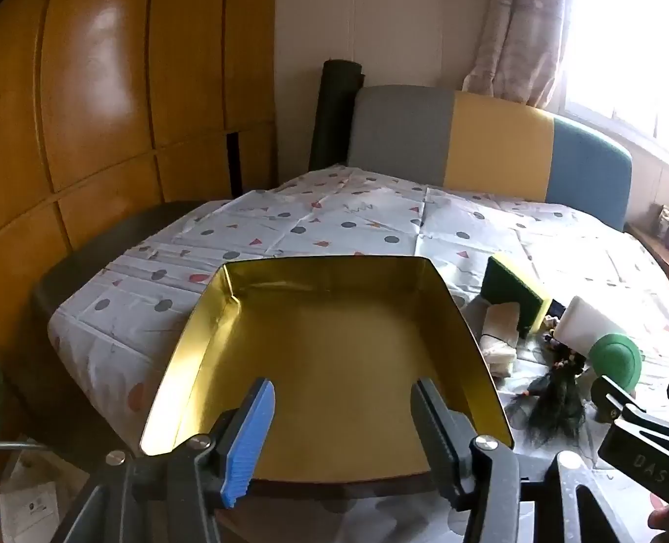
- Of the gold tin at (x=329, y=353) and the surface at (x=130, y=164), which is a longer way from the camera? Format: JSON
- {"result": "surface at (x=130, y=164)"}
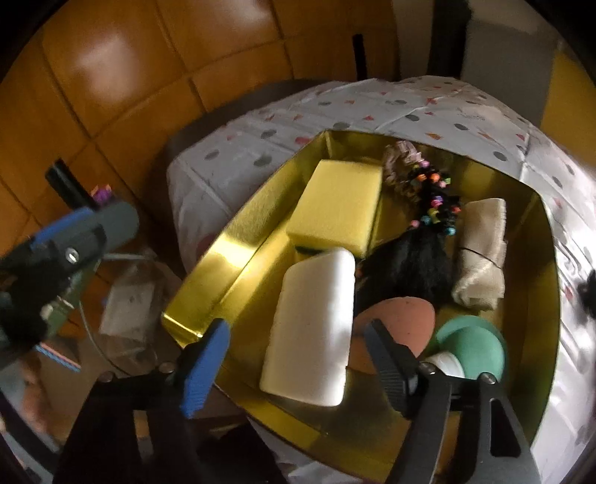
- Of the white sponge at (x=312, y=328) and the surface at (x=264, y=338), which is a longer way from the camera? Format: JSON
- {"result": "surface at (x=264, y=338)"}
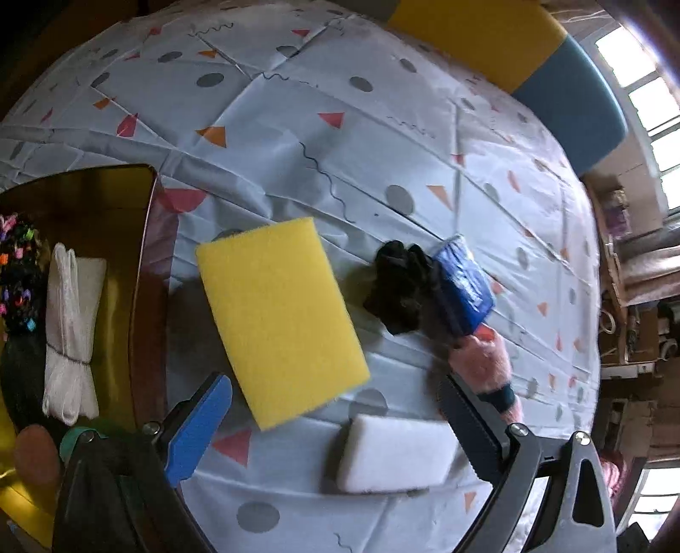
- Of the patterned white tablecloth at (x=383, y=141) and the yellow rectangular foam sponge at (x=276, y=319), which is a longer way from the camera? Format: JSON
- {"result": "patterned white tablecloth"}
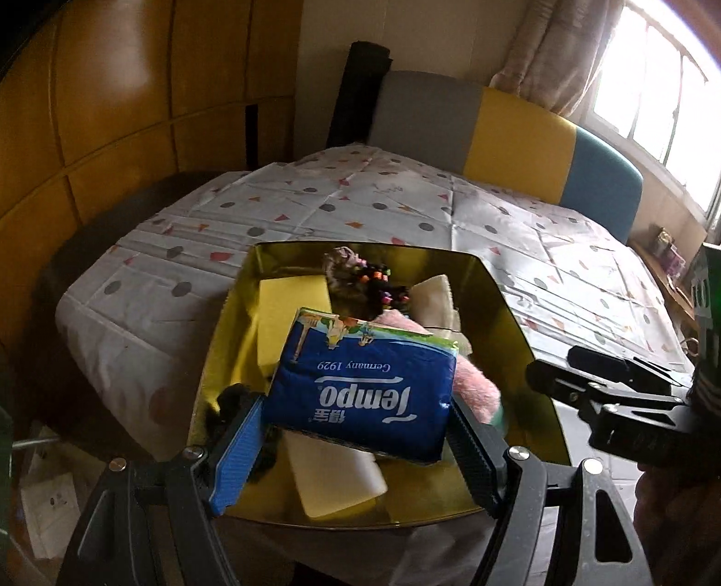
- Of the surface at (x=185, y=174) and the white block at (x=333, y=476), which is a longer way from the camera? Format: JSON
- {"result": "surface at (x=185, y=174)"}
